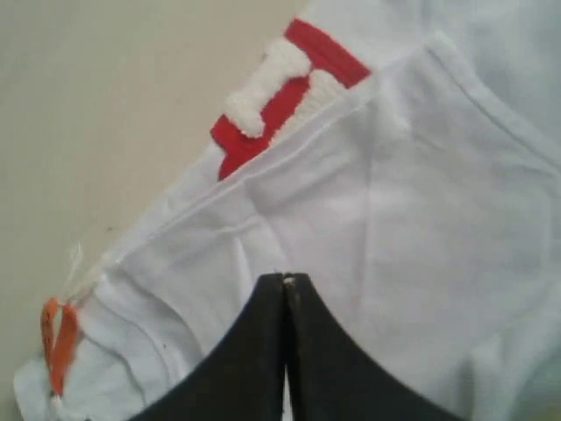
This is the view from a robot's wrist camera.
[request] From the camera's point of view, is point (217, 274) or point (331, 75) farther away?
a: point (217, 274)
b: point (331, 75)
[reply] a
[request] From the camera's point of view, is point (22, 374) or point (354, 84) farther away?
a: point (22, 374)
b: point (354, 84)
[reply] a
[request] From the camera's point of view, is point (465, 292) or point (39, 272) farther away?
a: point (465, 292)
b: point (39, 272)
[reply] b
[request] What's the z-distance of point (180, 13) from the camera?
a: 10.1 in
b: 17.1 in
[reply] a
